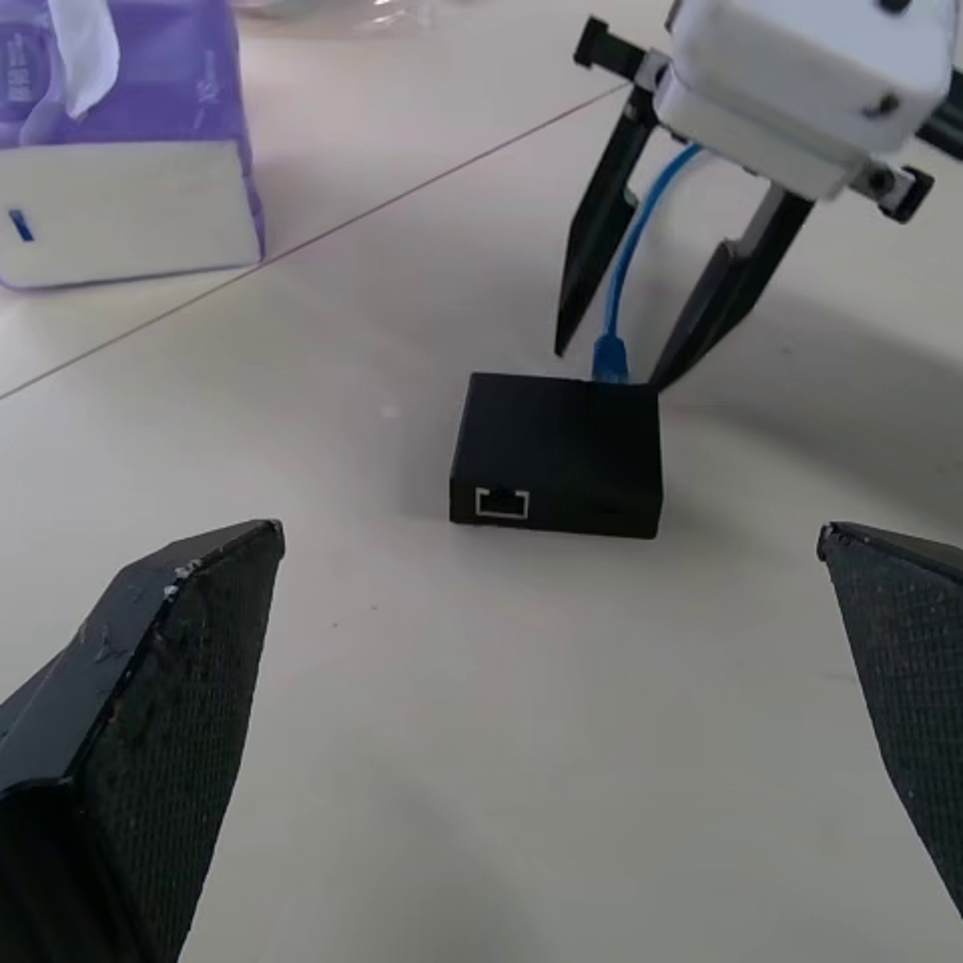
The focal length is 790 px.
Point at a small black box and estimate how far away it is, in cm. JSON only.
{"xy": [554, 452], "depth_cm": 19.5}
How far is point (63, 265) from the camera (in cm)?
24.8
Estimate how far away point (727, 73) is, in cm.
12.9
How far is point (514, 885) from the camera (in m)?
0.14
